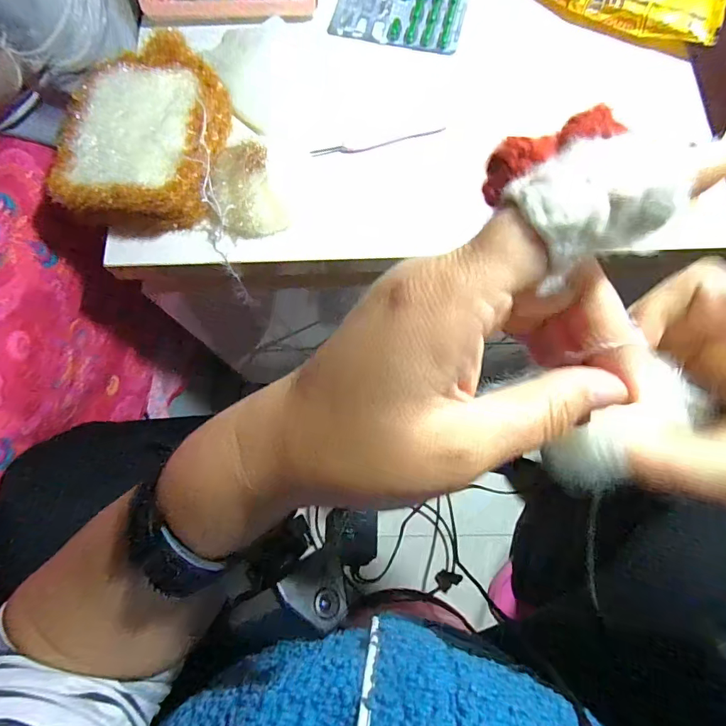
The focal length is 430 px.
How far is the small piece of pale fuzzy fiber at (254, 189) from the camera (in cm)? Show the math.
Edges: (250, 139), (250, 239)
Real size ≈ 7.6 cm
Size in the image = 239 - 139 = 100 px
Depth = focal length · real size / size in the image = 430 · 7.6 / 100 = 32.7 cm
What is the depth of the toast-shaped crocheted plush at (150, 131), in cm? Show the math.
Edges: (178, 31), (115, 230)
Real size ≈ 16.5 cm
Size in the image = √((178 - 115)² + (230 - 31)²) = 209 px
Depth = focal length · real size / size in the image = 430 · 16.5 / 209 = 33.9 cm
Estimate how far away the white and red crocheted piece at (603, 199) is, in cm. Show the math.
Edges: (544, 248), (725, 141)
Real size ≈ 5.6 cm
Size in the image = √((725 - 544)² + (248 - 141)²) = 210 px
Depth = focal length · real size / size in the image = 430 · 5.6 / 210 = 11.5 cm
